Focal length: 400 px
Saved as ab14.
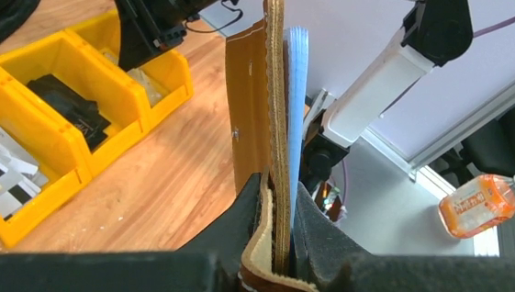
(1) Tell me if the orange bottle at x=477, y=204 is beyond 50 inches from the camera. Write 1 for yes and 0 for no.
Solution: 0
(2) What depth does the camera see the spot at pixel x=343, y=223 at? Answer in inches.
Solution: Maybe 29 inches.
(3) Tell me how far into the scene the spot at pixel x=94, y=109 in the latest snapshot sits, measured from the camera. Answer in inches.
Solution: It's about 23 inches away.
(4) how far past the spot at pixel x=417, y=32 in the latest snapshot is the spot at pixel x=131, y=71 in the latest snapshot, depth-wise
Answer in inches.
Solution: Approximately 9 inches.
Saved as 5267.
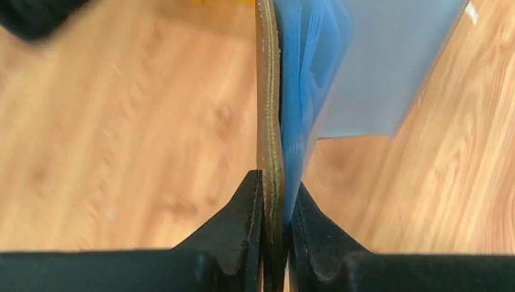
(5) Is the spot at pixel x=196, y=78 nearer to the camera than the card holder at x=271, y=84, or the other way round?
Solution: The nearer one is the card holder at x=271, y=84.
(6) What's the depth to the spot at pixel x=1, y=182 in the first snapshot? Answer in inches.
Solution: Somewhere near 19 inches.
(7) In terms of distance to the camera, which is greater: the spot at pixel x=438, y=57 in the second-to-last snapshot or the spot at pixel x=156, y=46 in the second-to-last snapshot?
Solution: The spot at pixel x=156, y=46 in the second-to-last snapshot, I'd say.
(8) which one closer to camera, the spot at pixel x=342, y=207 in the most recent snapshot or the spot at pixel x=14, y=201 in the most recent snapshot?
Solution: The spot at pixel x=342, y=207 in the most recent snapshot is the nearer one.
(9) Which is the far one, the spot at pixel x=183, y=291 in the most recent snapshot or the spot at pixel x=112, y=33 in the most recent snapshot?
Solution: I think the spot at pixel x=112, y=33 in the most recent snapshot.
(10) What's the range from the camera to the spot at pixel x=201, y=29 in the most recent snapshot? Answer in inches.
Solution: It's about 15 inches away.
